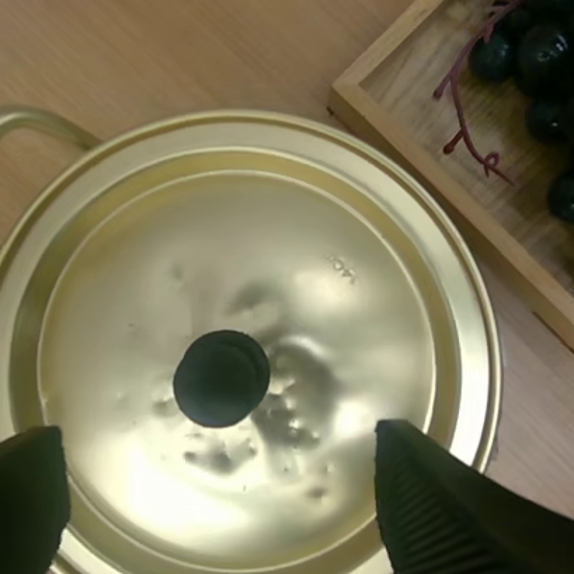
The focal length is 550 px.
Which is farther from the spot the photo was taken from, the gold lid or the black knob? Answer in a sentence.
My answer is the gold lid.
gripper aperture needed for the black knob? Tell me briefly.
About 3.1 centimetres, judging by the image.
